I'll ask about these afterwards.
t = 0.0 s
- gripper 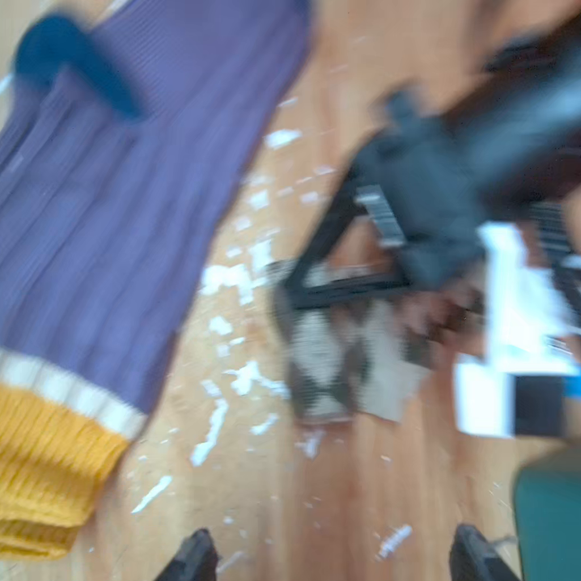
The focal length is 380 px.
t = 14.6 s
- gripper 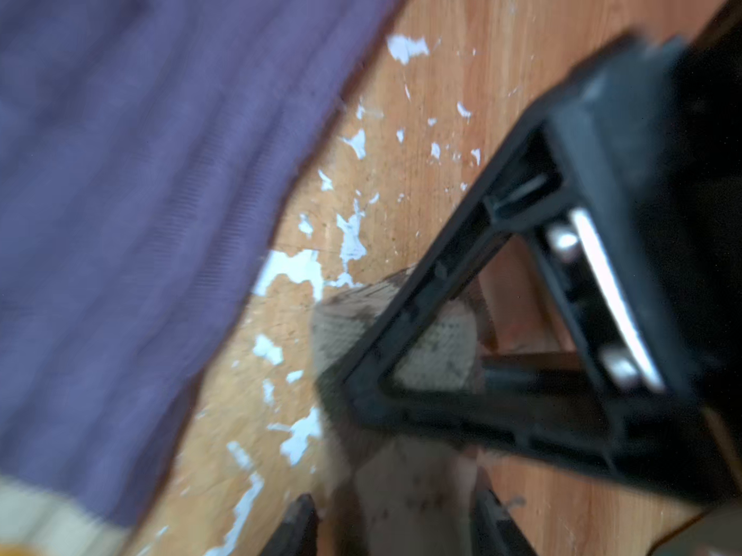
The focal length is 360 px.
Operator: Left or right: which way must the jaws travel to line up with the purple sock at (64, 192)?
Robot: left
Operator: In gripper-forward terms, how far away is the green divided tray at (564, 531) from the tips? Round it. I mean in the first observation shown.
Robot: approximately 13 cm
